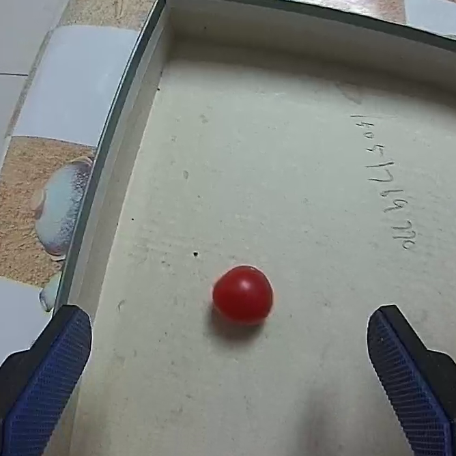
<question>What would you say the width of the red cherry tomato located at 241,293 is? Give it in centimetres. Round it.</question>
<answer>Something like 2 cm.</answer>
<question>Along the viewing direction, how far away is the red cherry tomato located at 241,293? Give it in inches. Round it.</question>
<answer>It's roughly 6 in from the lens.</answer>
